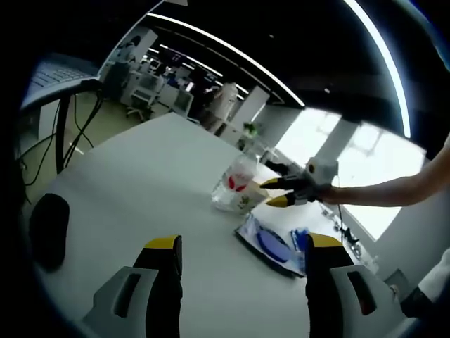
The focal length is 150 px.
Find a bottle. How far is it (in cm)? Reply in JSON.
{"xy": [226, 193], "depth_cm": 33.8}
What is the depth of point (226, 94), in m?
2.417
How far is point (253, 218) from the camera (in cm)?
37.7
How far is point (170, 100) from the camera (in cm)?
419.6
